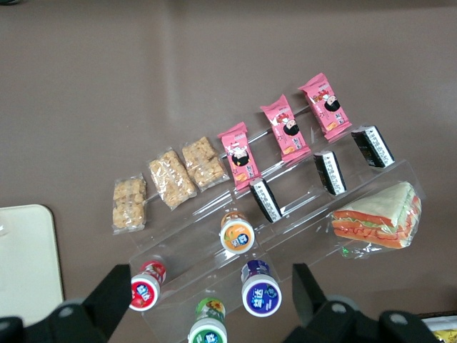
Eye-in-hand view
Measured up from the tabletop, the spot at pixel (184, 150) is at 1.9 cm.
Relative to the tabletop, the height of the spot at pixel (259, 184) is 14.4 cm.
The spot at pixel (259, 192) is 14.3 cm above the tabletop.
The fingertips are 45.3 cm off the tabletop.
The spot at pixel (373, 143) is 14.0 cm above the tabletop.
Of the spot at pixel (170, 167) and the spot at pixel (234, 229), the spot at pixel (234, 229) is higher.
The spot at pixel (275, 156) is 0.0 cm above the tabletop.
